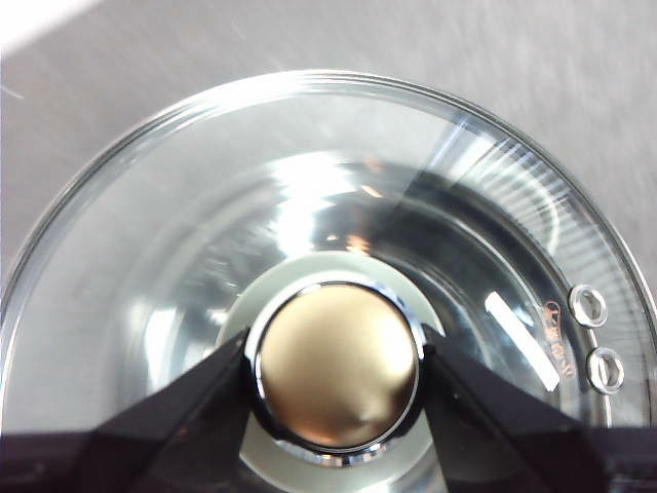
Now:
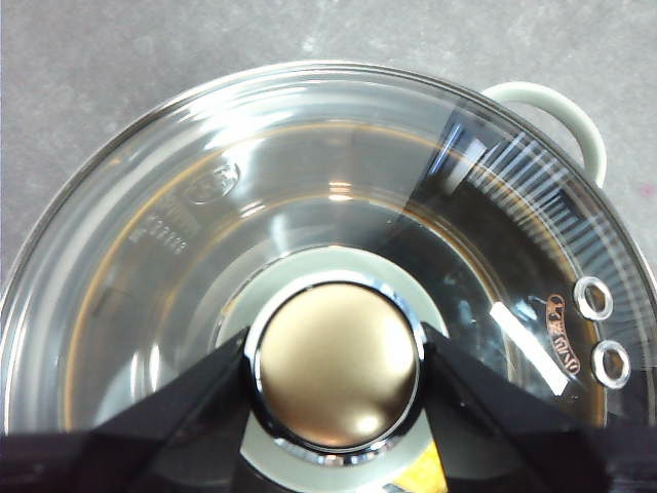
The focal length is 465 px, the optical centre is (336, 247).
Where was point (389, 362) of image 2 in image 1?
moved
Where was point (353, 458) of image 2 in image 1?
moved
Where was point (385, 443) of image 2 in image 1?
moved
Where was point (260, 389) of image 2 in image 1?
moved
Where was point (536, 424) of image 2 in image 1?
on the gripper
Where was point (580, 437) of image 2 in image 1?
on the gripper
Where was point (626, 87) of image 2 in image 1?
[588, 171]
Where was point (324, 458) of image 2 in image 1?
moved
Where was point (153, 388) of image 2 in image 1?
hidden
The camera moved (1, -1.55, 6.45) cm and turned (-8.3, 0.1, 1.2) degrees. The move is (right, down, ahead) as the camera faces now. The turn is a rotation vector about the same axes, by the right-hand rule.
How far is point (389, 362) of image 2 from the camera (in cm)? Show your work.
Same point in image 1: it moved, so can't triangulate
Estimated depth ≈ 9.6 cm
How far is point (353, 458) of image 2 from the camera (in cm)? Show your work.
Same point in image 1: it moved, so can't triangulate
Estimated depth ≈ 9.2 cm
